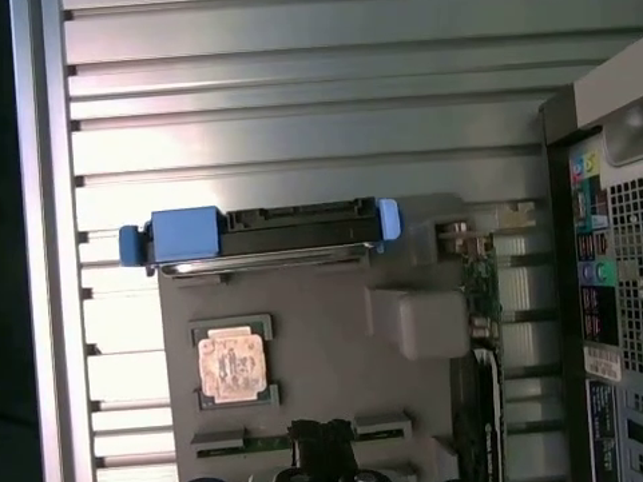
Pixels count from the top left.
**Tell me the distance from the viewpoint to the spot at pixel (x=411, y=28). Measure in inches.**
~15.2 in

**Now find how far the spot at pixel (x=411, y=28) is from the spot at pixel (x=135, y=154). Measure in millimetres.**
~215 mm

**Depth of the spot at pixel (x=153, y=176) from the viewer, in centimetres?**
~36.9 cm

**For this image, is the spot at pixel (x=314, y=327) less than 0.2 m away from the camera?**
no

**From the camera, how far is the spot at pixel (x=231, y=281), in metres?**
~0.357 m

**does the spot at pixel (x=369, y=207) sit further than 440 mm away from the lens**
no

